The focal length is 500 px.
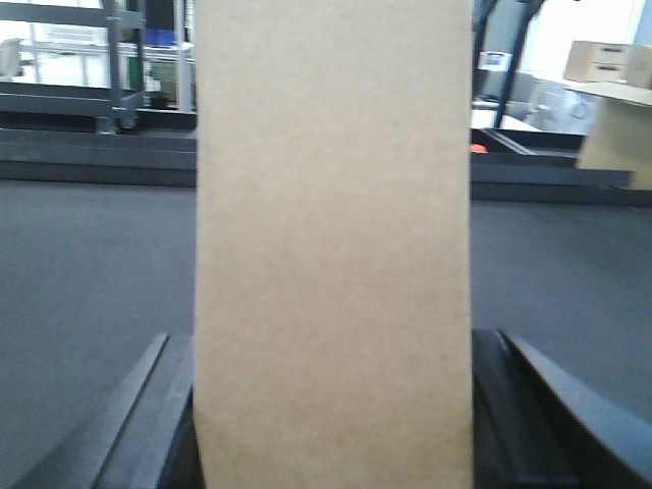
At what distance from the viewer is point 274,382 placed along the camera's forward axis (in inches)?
3.38

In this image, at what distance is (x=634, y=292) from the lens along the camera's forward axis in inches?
30.48

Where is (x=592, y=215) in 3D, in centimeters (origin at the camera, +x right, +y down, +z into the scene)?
(56.6, -2.7, 107.9)

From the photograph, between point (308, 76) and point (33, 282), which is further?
point (33, 282)

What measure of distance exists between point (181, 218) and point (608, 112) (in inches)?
38.21

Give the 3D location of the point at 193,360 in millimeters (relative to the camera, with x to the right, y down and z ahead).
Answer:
(-24, 24, 93)

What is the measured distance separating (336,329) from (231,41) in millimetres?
53

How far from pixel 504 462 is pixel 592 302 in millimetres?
765

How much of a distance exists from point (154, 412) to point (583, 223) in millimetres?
1100

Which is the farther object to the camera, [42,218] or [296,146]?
[42,218]

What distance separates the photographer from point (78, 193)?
1.044m

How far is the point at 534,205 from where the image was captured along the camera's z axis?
44.74 inches

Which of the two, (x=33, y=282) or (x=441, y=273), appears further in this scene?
(x=33, y=282)

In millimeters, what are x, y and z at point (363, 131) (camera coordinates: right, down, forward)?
(6, -16, 86)

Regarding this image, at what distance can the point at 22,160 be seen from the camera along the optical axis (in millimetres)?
1056

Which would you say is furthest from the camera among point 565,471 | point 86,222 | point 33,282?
point 86,222

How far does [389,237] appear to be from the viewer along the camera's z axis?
0.086 meters

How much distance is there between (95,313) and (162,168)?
49.7 cm

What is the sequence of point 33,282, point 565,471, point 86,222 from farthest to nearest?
point 86,222, point 33,282, point 565,471

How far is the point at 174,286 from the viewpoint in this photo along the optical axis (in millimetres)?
715

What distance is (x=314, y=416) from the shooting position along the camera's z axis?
86mm

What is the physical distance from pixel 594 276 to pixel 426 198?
84.0cm

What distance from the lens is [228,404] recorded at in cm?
8.5
